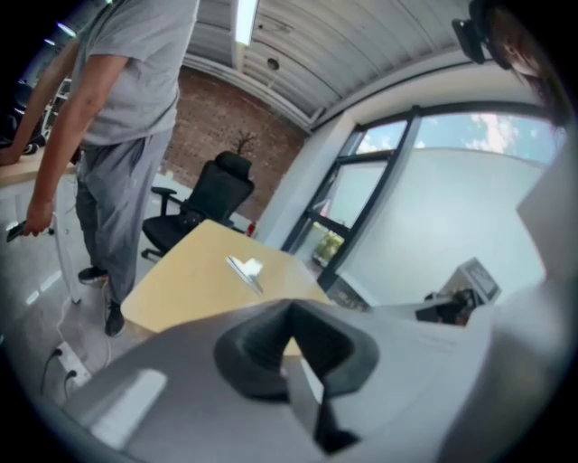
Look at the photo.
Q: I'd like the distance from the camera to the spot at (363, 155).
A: Approximately 51.2 in
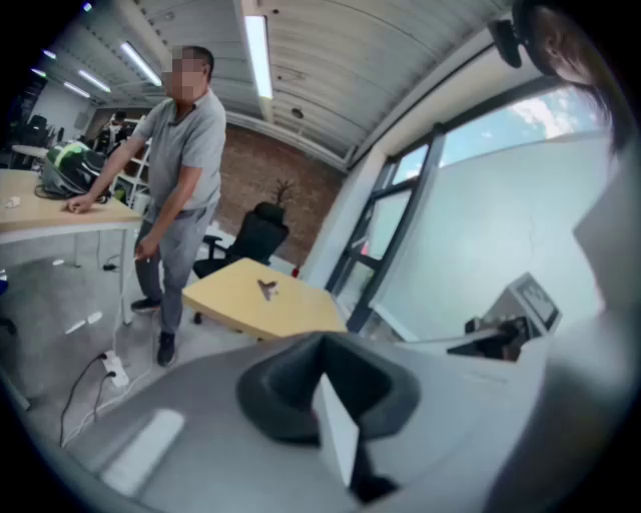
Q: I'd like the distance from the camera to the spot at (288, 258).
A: Approximately 121.5 in
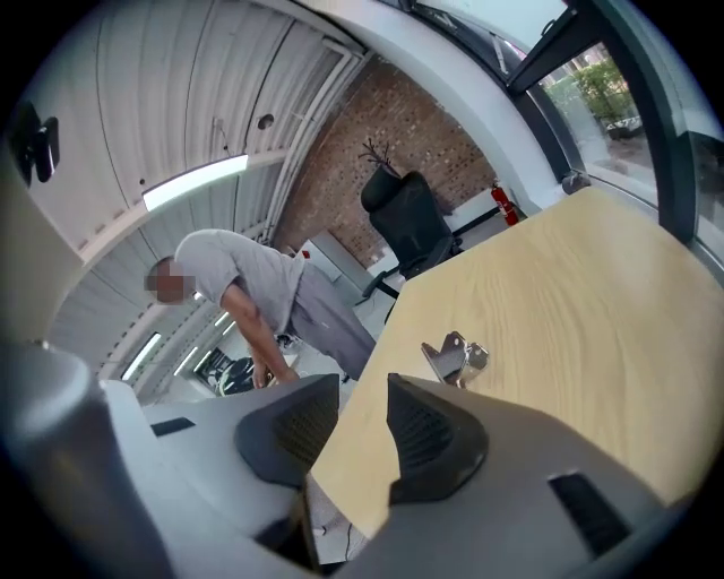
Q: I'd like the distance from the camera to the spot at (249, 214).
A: Approximately 115.6 in
